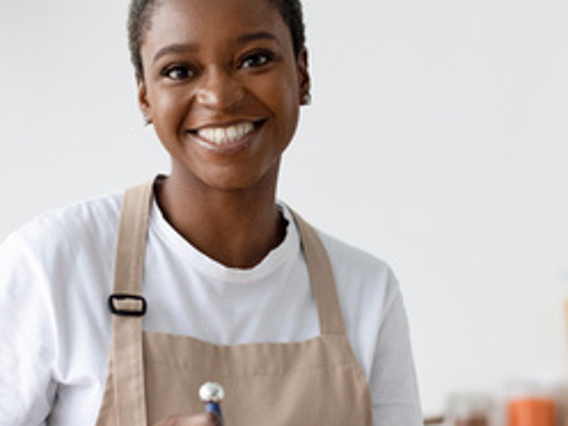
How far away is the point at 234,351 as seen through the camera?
178 centimetres

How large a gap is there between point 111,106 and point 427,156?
614 millimetres

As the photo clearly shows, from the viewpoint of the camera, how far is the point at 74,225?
5.87ft

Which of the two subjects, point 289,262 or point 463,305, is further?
point 463,305

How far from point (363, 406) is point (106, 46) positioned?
164cm

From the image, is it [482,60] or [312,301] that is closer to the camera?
[312,301]

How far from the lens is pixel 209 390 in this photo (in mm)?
1426

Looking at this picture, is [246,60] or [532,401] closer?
[246,60]

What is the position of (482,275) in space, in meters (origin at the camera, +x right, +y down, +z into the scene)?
(0.38, 0.12, 3.34)

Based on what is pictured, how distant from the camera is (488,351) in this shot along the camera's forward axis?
3.34 meters

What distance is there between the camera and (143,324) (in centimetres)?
177

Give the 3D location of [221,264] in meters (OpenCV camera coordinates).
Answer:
(-0.07, 0.05, 1.82)

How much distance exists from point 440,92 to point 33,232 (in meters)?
1.68

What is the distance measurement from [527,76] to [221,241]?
1631 millimetres

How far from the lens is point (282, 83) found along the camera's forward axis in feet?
5.70

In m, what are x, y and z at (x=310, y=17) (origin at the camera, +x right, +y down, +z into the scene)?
(0.05, -0.37, 3.31)

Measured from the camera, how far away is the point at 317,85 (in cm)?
332

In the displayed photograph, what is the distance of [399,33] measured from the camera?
333 cm

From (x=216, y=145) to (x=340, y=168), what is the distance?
1.62m

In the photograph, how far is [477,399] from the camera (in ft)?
10.8

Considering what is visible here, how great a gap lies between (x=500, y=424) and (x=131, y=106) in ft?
3.07
